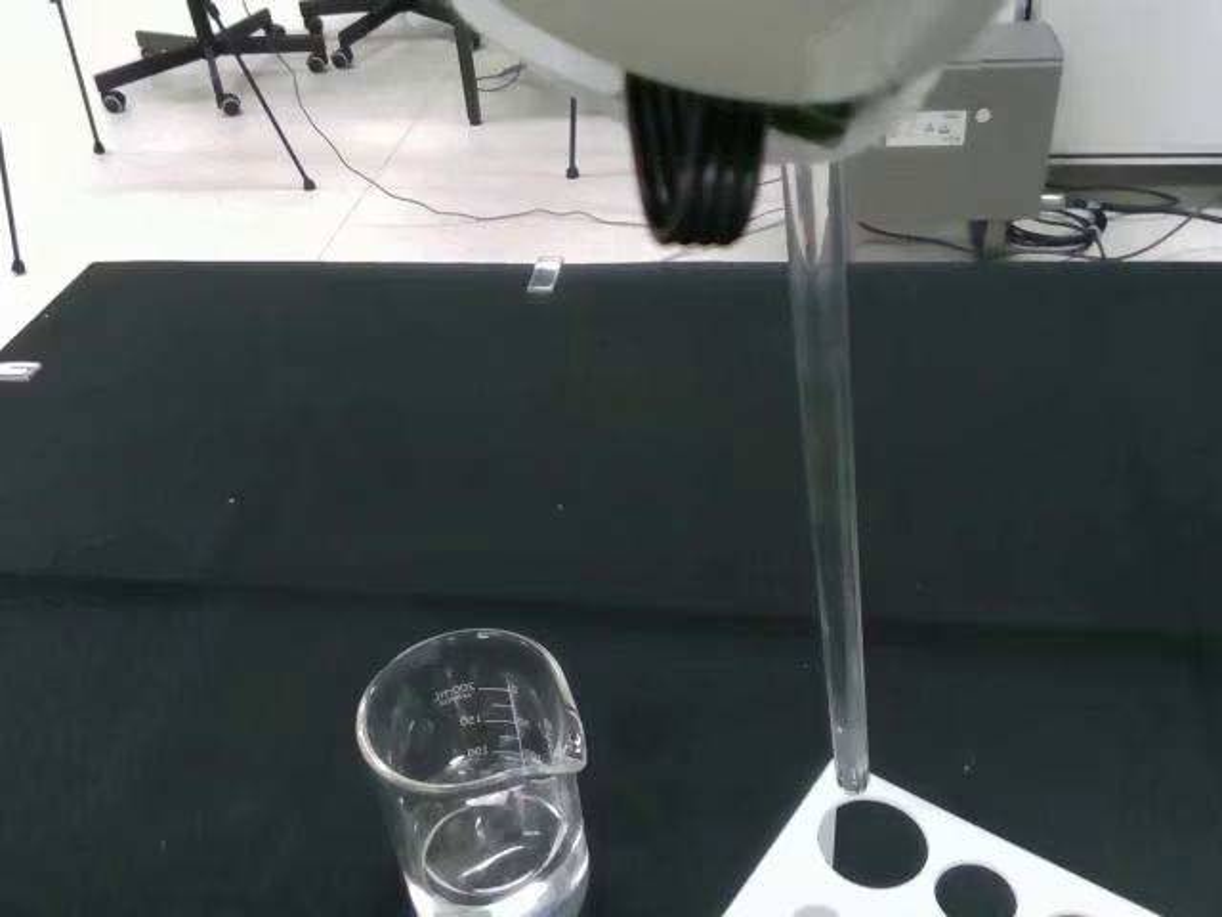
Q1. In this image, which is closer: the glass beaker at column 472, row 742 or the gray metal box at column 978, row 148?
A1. The glass beaker

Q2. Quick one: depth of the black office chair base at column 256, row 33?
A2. Approximately 345.0 centimetres

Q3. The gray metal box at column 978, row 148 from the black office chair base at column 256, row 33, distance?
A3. Approximately 227.9 centimetres

